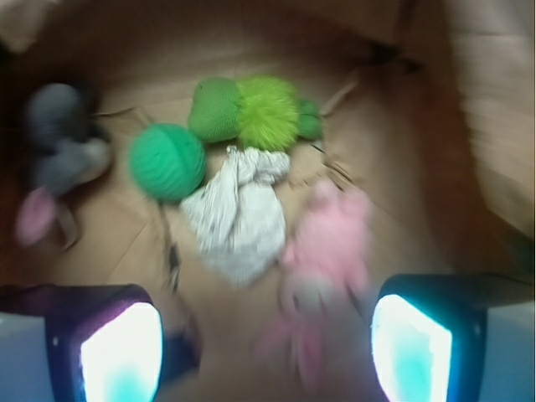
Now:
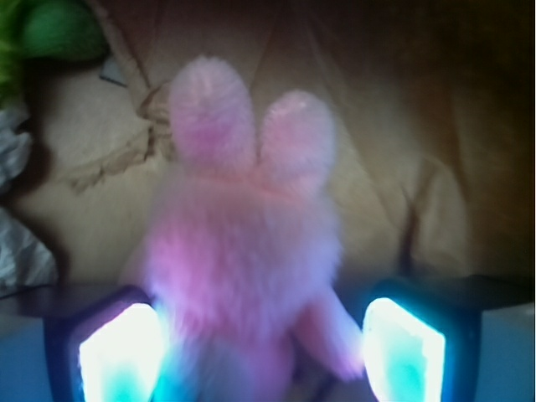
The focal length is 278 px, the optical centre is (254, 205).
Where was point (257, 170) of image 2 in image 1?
[368, 198]
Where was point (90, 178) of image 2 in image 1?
[298, 184]
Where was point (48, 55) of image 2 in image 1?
[301, 134]
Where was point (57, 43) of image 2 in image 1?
[307, 132]
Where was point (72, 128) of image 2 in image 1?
[296, 162]
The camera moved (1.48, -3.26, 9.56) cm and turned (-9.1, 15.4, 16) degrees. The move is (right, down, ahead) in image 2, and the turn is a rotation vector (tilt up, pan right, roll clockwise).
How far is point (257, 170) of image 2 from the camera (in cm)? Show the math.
In image 1: (368, 198)
Lens distortion: small
Corrected for the turn = (368, 198) rotated by (9.1, -15.4, -16) degrees = (278, 136)
Parallax in y = 136 - 170 = -34 px
Pixels from centre = 136 - 205 = -69 px
Depth = (focal length · move down - pixels from centre · move ahead) / parallax = (278 · (-3.26) - (-69) · 9.56) / (-34) = (-906.28 - (-659.64)) / (-34) = -246.64 / (-34) = 7.3 cm
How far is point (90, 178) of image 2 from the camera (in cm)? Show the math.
In image 1: (298, 184)
Lens distortion: small
Corrected for the turn = (298, 184) rotated by (9.1, -15.4, -16) degrees = (210, 138)
Parallax in x = 210 - 90 = 120 px
Pixels from centre = 210 - 254 = -44 px
Depth = (focal length · move right - pixels from centre · move ahead) / parallax = (278 · 1.48 - (-44) · 9.56) / 120 = (411.44 - (-420.64)) / 120 = 832.08 / 120 = 6.9 cm
